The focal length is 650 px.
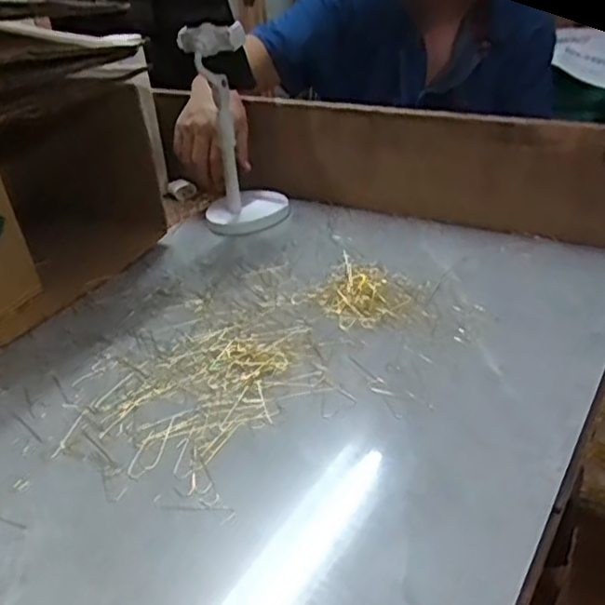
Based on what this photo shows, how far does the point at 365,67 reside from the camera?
1186mm

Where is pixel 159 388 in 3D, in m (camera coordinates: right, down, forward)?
(-0.134, 0.081, 0.606)

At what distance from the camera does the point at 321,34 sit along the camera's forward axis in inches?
46.95

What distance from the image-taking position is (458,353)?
62.1cm

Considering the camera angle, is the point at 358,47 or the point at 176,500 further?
the point at 358,47

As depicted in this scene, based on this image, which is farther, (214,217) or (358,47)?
(358,47)

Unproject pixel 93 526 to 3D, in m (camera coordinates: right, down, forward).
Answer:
(-0.152, 0.163, 0.470)

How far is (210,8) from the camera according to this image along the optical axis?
794 millimetres

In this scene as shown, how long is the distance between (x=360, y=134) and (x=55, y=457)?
24.05 inches

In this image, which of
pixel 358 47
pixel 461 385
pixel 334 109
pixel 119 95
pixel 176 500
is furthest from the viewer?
pixel 358 47

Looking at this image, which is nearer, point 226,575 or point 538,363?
point 226,575

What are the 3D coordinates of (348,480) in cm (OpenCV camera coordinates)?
(3.5, 13.4, 48.4)

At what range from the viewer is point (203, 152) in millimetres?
938

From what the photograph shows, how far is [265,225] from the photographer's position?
0.935 meters

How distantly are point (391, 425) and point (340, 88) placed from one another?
0.836 meters

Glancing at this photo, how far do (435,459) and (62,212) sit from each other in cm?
64.8

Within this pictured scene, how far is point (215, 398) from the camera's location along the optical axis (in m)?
0.587

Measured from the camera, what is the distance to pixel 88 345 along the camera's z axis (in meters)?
0.688

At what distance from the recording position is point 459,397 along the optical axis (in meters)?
0.555

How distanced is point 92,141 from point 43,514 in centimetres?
52.2

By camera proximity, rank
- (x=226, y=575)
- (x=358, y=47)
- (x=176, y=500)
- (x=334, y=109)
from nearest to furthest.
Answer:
(x=226, y=575) < (x=176, y=500) < (x=334, y=109) < (x=358, y=47)

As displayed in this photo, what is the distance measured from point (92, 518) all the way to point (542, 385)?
39.4 centimetres

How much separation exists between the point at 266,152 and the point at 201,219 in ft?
0.574
